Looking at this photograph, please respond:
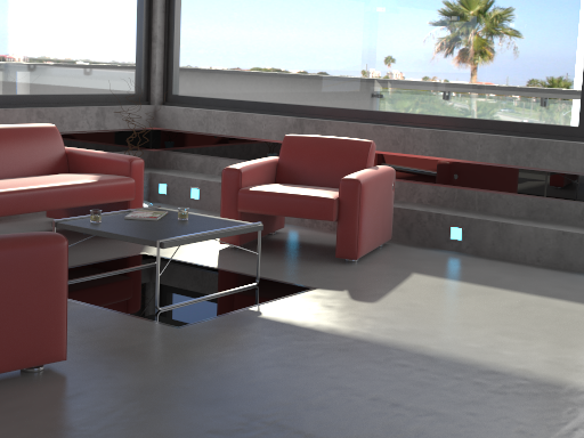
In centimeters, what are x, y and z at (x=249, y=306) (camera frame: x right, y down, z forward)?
(-27, 55, 635)

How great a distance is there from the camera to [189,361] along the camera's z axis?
5.18 metres

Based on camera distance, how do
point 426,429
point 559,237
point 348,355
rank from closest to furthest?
point 426,429, point 348,355, point 559,237

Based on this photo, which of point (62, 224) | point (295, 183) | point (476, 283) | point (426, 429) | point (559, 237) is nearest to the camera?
point (426, 429)

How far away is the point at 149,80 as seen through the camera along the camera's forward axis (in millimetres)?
10800

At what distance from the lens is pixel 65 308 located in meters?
4.91

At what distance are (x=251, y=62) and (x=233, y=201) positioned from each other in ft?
8.68

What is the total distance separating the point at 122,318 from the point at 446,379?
6.44 feet

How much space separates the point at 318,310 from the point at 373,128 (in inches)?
131

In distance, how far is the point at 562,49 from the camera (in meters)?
8.36

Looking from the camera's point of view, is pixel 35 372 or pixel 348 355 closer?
pixel 35 372

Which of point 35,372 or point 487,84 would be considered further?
point 487,84

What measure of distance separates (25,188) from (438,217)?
340 centimetres

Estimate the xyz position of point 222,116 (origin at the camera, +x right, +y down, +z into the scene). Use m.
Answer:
(-0.70, -1.04, 10.28)

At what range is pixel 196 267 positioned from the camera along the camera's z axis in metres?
7.41

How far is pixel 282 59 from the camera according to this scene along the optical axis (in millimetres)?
10009

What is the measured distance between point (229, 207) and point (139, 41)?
11.1 feet

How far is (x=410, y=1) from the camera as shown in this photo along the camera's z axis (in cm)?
913

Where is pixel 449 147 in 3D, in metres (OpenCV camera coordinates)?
(1.38, -0.62, 8.85)

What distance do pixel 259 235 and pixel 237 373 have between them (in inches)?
77.8

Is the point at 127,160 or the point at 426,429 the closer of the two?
the point at 426,429

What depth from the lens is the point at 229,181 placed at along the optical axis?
8.01m

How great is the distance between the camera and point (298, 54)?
9.89 meters
